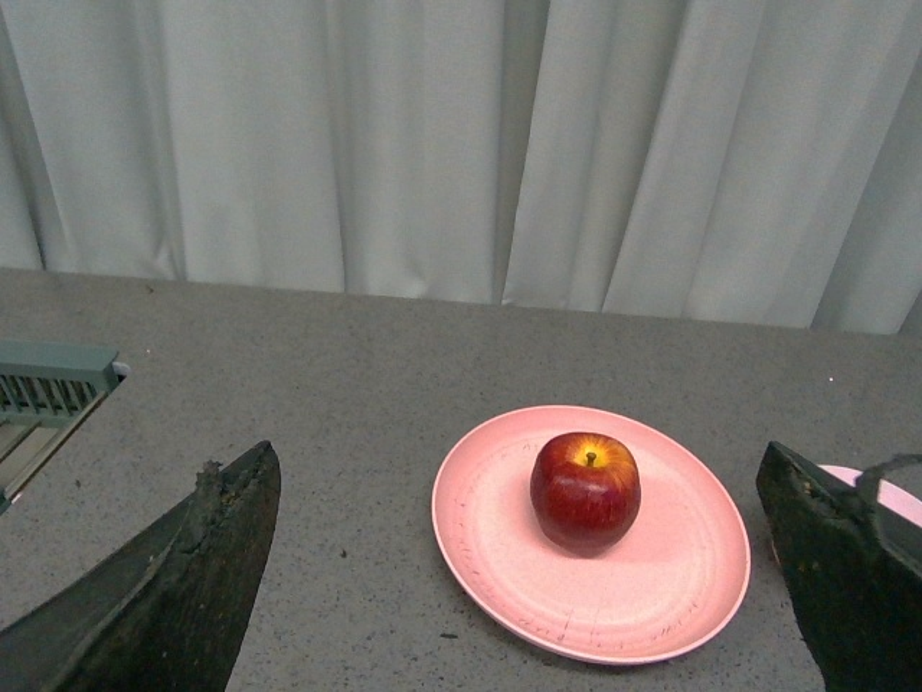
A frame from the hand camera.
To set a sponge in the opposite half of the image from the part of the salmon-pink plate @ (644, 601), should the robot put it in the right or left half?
Left.
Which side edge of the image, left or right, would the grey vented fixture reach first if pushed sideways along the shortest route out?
Left.
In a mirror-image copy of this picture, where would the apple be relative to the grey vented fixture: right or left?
Left.
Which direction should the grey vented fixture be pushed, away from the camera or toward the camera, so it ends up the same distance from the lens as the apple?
Toward the camera.
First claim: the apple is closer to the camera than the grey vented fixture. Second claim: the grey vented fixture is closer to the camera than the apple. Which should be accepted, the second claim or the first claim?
The first claim.
